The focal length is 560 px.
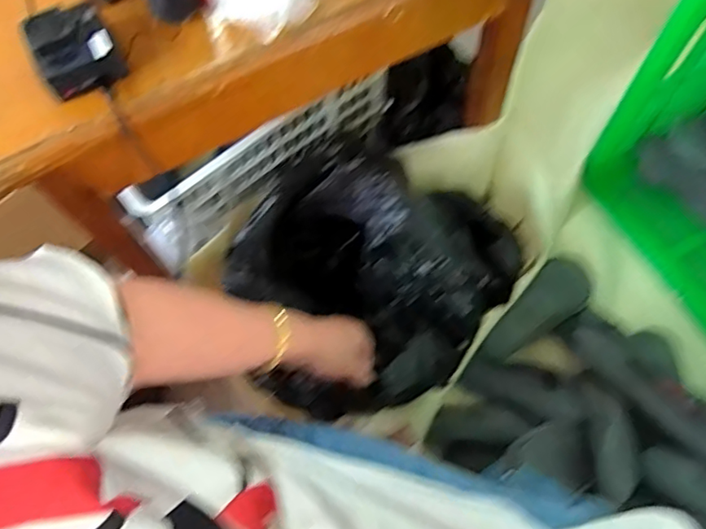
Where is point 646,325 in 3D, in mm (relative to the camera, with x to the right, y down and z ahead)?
(500, 101, 971)

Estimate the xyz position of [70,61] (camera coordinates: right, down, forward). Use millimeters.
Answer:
(-246, -177, 472)

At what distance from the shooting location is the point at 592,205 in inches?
40.75

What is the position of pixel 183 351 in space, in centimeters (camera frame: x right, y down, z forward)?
(-13.2, 6.6, 43.5)

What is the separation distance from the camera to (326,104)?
3.026 feet

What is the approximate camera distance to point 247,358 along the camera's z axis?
0.488 meters

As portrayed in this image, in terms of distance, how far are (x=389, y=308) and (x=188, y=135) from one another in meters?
0.384

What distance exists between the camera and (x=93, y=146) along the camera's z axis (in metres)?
0.495

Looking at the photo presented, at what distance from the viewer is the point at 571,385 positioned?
884 mm

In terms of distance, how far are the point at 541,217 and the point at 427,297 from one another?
0.920ft

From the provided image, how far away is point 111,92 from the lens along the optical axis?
49.4 cm

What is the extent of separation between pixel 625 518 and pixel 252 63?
1.679 feet

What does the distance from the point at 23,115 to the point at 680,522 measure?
0.665 meters

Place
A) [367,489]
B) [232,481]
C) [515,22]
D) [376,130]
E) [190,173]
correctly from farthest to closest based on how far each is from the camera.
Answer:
[376,130] → [190,173] → [515,22] → [367,489] → [232,481]

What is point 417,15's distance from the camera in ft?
1.905

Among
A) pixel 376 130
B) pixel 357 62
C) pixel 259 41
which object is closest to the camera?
pixel 259 41

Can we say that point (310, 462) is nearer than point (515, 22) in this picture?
Yes

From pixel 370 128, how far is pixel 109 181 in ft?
2.003

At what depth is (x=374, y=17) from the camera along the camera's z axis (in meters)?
0.540

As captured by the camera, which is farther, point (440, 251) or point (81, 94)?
point (440, 251)

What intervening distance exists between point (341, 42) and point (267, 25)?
0.082 m

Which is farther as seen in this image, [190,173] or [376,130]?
[376,130]

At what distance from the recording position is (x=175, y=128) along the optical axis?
1.736 ft
